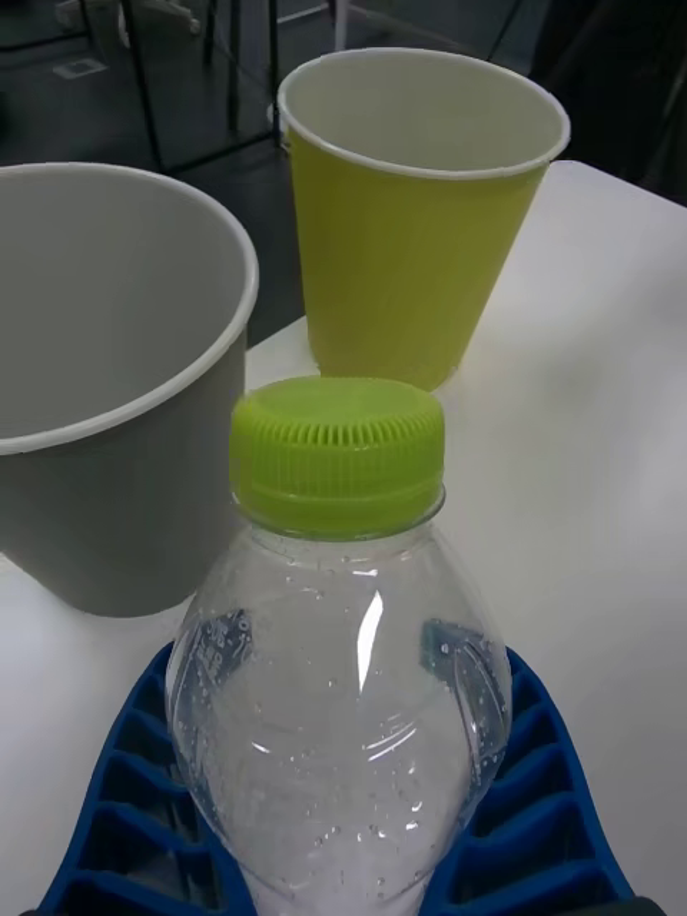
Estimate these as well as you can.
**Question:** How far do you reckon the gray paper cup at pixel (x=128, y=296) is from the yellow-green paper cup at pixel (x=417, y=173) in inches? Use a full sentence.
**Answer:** A straight line from the gray paper cup at pixel (x=128, y=296) to the yellow-green paper cup at pixel (x=417, y=173) would be 7.9 in long.

